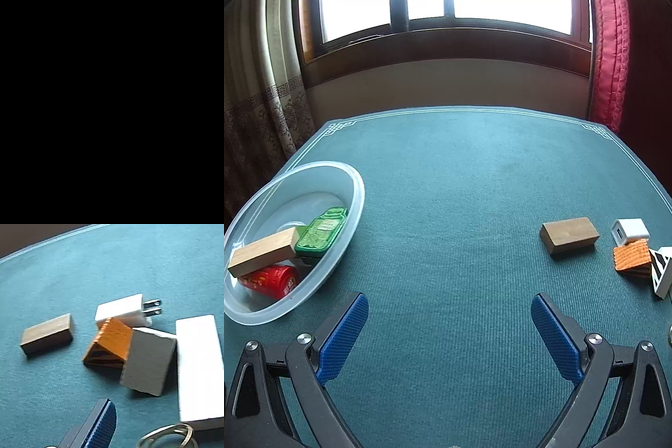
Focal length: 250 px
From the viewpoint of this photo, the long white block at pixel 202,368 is 6.0 inches away.
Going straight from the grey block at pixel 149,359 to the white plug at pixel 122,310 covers 2.5 inches.
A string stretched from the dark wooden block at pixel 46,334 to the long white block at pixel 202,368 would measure 6.3 inches.
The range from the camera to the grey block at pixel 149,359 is 6.6 inches.
